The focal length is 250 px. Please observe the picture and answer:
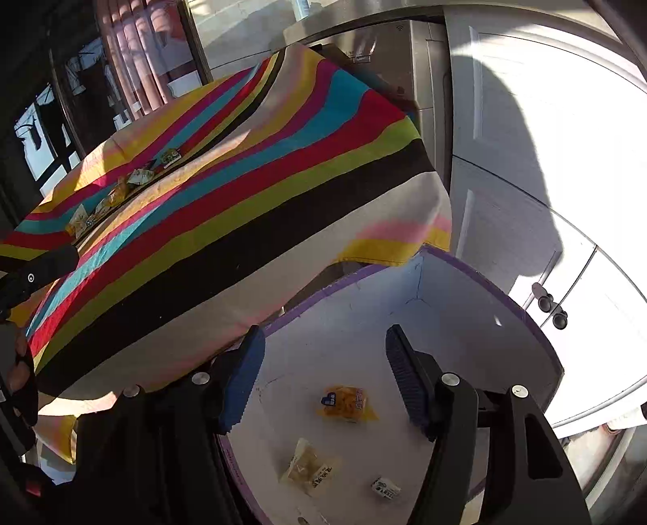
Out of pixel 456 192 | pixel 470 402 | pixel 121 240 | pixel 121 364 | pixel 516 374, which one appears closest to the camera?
pixel 470 402

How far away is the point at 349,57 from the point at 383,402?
50.0 cm

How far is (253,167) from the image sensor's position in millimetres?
278

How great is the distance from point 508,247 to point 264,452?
0.443 m

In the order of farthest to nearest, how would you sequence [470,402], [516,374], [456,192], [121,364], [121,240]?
1. [456,192]
2. [121,240]
3. [516,374]
4. [121,364]
5. [470,402]

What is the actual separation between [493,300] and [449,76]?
311 mm

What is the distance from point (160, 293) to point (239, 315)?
0.077 m

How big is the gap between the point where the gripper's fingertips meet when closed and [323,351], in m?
0.225

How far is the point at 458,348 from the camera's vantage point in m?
0.298

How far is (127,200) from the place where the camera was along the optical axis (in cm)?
39.2

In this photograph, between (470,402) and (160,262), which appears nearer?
(470,402)

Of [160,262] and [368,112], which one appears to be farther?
[368,112]

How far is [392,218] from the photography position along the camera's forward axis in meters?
0.248

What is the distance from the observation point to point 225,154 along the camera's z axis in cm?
36.0

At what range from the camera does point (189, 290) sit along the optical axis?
0.581 ft

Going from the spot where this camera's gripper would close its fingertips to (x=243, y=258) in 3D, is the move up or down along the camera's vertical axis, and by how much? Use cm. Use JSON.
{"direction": "up", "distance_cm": 4.4}

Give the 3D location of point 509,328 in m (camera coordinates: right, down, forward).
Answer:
(0.210, 0.069, 0.221)

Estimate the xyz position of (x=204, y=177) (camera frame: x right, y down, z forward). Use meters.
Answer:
(-0.170, -0.128, 0.305)

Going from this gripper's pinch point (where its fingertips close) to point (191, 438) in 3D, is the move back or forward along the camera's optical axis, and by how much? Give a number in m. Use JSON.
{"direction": "back", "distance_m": 0.083}

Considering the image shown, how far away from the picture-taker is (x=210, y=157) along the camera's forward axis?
37.7cm

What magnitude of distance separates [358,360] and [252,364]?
0.260 m

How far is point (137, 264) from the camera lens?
194 mm

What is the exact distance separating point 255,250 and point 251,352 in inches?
4.34

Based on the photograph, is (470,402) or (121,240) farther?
(121,240)

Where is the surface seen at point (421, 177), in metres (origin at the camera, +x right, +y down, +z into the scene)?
(0.094, -0.090, 0.221)

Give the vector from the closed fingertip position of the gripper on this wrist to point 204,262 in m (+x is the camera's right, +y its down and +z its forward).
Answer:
(-0.095, -0.041, 0.051)

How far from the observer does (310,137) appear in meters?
0.308
